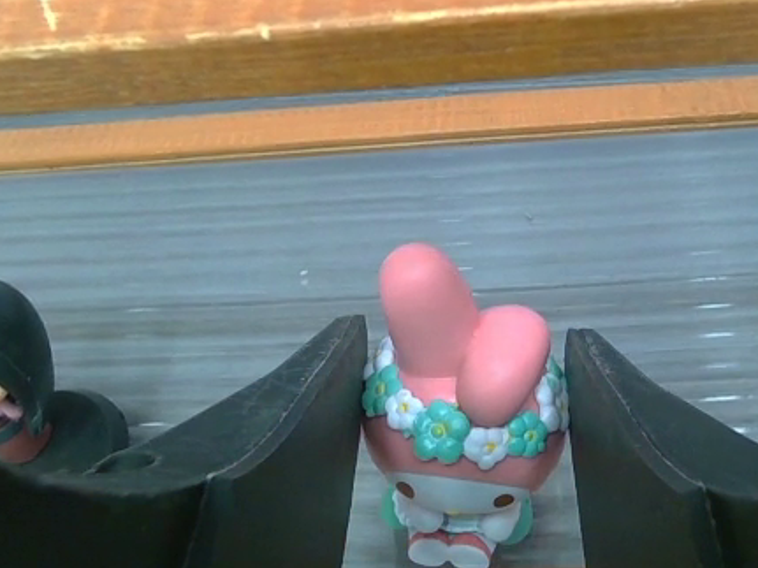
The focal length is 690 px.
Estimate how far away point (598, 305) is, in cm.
22.2
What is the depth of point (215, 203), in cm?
25.8
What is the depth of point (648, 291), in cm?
22.3
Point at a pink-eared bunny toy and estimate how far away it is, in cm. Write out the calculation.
Pixel: (463, 393)
Edge pixels: (364, 395), (566, 427)
Size in pixels = √((566 − 364)² + (427 − 395)²) = 205 px
Physical size ≈ 3.9 cm
Depth = focal length × physical size ÷ size in pixels = 690 × 3.9 ÷ 205 = 13.1 cm
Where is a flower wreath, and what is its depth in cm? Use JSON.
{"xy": [444, 433], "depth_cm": 12.5}
